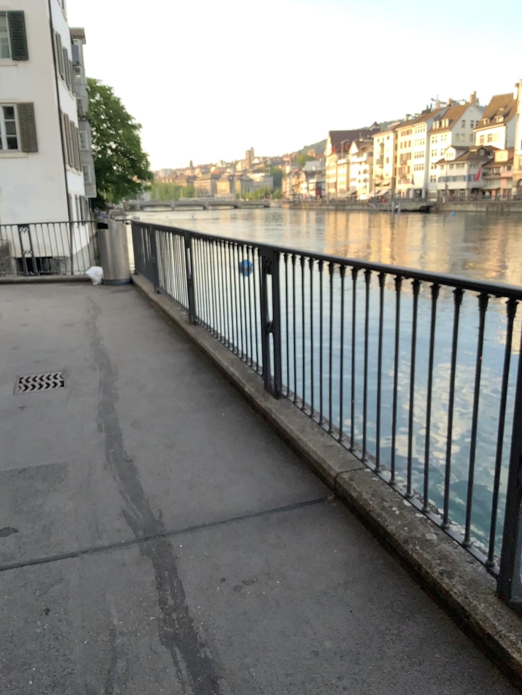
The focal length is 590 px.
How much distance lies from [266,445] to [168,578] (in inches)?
50.9

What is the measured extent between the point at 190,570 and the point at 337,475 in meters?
0.85

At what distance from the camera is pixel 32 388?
472cm

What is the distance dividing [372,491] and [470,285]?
3.69ft

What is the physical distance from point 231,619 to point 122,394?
2.70 m

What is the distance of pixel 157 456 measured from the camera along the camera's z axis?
334 cm

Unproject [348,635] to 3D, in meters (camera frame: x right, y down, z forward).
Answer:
(0.29, 0.97, 1.95)

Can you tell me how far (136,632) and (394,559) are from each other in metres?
1.02

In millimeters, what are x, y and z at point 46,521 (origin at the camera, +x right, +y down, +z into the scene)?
(-992, 809, 2689)

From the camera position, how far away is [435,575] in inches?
80.8

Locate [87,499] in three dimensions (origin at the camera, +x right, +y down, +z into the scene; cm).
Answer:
(-86, 76, 287)

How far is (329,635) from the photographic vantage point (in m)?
1.95

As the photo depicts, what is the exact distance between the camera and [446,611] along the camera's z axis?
80.1 inches

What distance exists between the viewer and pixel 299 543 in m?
2.46

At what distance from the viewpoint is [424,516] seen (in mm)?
2334

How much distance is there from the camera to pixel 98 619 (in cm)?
205

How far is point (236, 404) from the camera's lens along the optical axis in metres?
4.17
